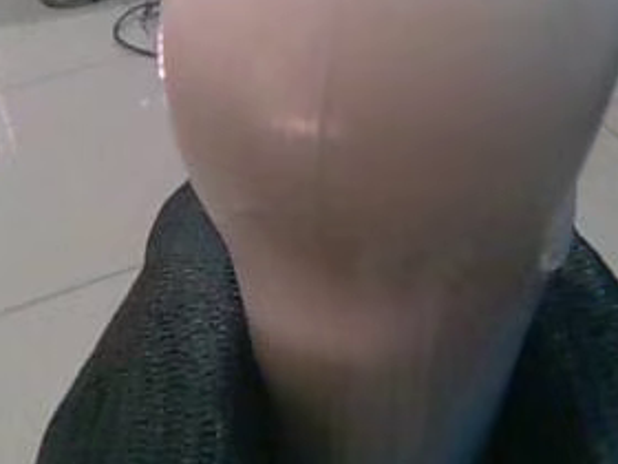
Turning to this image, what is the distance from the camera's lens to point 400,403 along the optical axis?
0.213ft

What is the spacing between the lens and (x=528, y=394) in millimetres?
73

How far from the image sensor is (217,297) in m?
0.067

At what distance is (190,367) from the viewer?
2.49 inches

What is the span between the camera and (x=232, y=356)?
6.5 centimetres

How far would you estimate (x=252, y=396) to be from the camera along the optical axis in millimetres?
64

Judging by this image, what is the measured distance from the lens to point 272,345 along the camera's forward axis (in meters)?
0.064

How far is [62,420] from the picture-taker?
0.069m

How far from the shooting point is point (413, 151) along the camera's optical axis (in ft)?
0.216

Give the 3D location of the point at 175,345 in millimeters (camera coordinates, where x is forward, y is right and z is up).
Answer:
(64, -10, -8)
